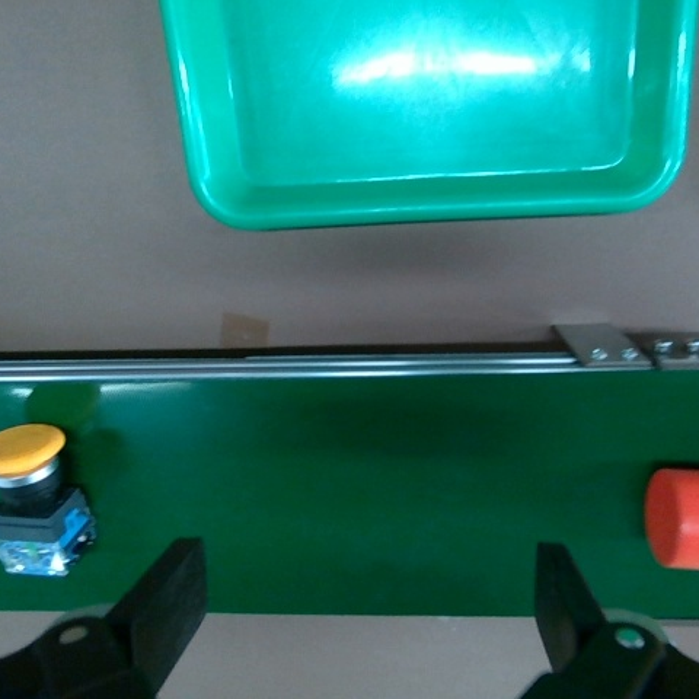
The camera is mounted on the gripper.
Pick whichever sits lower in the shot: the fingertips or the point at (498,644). The point at (498,644).
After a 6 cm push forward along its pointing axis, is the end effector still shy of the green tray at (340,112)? Yes.
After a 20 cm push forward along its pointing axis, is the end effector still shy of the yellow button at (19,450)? No.
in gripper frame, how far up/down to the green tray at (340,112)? Up: 17.1 cm.
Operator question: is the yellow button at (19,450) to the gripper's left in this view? Yes.
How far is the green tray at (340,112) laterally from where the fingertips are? Left: 2.7 cm.
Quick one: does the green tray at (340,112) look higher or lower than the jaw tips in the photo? Higher.
